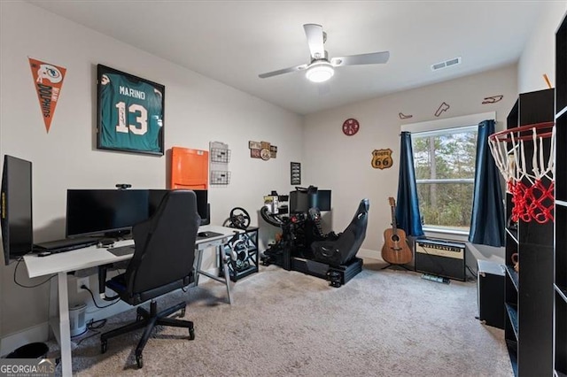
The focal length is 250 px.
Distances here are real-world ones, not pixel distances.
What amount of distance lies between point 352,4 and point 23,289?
3.51 m

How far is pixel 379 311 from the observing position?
8.34 feet

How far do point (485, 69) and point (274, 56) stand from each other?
270 cm

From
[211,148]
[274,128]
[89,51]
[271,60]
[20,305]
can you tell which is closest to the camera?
[20,305]

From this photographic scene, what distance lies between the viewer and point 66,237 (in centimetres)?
209

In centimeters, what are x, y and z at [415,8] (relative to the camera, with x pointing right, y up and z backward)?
(110, 150, -209)

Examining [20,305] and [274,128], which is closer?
[20,305]

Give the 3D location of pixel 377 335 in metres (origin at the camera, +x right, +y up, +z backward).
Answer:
(0.80, -1.25, -2.13)

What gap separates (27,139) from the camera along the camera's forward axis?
2023mm

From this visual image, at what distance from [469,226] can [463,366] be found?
2365 millimetres

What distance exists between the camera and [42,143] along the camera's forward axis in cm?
211

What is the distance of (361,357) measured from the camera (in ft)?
6.11

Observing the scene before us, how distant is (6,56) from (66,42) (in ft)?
1.50

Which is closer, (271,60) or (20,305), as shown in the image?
(20,305)

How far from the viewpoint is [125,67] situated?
2615 millimetres

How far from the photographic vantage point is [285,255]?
12.4ft

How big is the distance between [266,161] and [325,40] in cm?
225

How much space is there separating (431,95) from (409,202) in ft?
5.29

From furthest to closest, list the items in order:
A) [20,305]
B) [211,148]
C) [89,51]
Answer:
1. [211,148]
2. [89,51]
3. [20,305]

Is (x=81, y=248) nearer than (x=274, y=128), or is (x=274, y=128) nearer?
(x=81, y=248)

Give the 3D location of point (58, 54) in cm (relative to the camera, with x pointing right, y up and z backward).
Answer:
(-196, 117, -219)

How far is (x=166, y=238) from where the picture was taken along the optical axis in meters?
1.79

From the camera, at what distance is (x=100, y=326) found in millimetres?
2279
